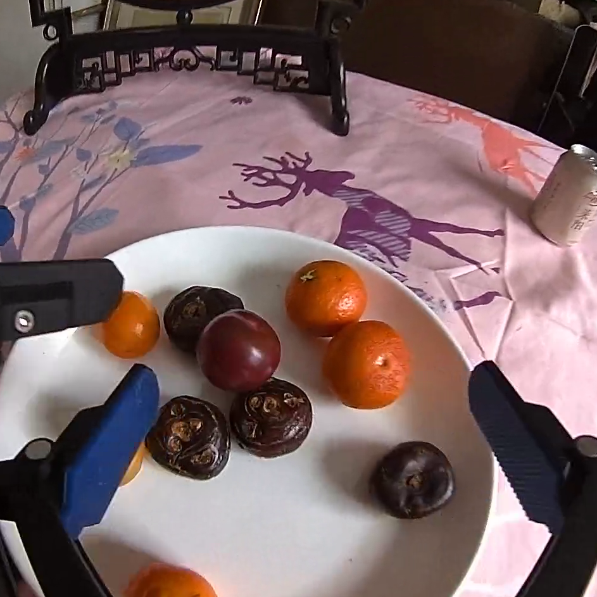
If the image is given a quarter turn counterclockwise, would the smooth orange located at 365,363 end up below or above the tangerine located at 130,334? above
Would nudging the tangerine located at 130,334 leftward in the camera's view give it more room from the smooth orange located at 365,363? yes
